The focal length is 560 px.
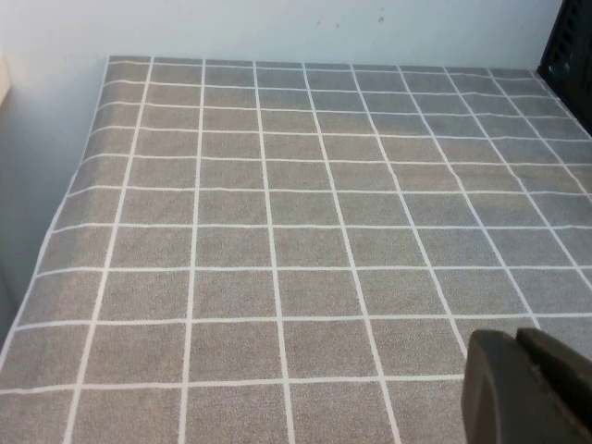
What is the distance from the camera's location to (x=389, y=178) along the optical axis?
1.426 feet

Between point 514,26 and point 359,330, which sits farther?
point 514,26

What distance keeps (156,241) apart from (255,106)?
0.656 feet

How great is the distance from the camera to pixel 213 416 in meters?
0.266

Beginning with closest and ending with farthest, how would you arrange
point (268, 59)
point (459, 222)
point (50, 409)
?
point (50, 409) < point (459, 222) < point (268, 59)

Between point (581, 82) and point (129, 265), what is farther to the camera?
point (581, 82)

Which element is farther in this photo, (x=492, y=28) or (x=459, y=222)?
(x=492, y=28)

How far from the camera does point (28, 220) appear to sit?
26.91 inches

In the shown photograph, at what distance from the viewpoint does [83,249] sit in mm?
346

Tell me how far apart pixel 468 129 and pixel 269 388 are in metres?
0.328

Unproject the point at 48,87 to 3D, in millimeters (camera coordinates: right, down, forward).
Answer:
(-249, -146, 576)

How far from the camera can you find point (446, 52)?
59.9 centimetres

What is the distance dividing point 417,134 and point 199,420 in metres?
0.325

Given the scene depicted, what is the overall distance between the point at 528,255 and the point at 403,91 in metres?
0.242

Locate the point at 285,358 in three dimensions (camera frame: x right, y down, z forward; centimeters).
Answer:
(-0.4, 6.8, 29.5)

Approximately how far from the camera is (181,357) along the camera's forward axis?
0.952 feet

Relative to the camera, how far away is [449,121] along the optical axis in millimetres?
515

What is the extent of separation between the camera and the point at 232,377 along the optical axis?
283 mm

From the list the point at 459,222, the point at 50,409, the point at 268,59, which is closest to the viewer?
the point at 50,409

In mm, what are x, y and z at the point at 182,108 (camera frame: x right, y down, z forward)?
(-97, -107, 493)

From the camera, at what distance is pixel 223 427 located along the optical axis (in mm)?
262

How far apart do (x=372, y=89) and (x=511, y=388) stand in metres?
0.498

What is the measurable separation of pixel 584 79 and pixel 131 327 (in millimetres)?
473
